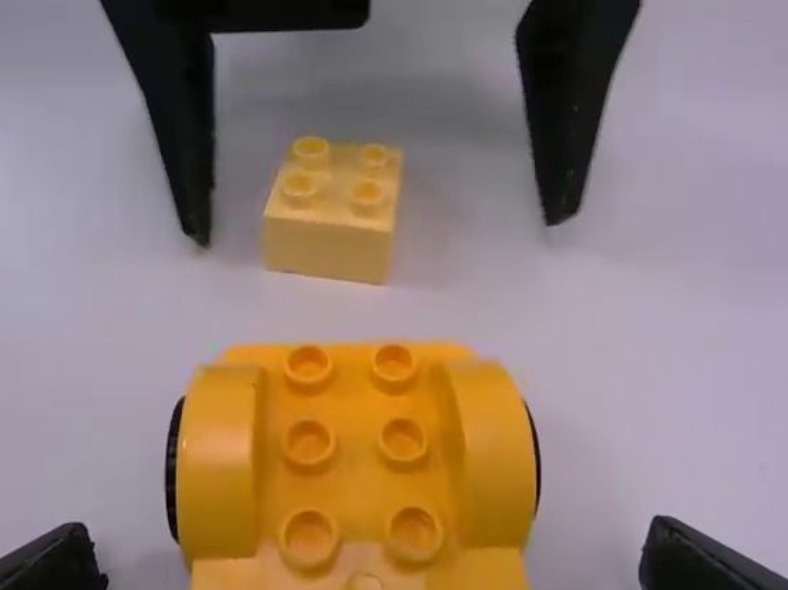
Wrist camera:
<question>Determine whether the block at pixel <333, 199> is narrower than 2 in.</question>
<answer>Yep</answer>
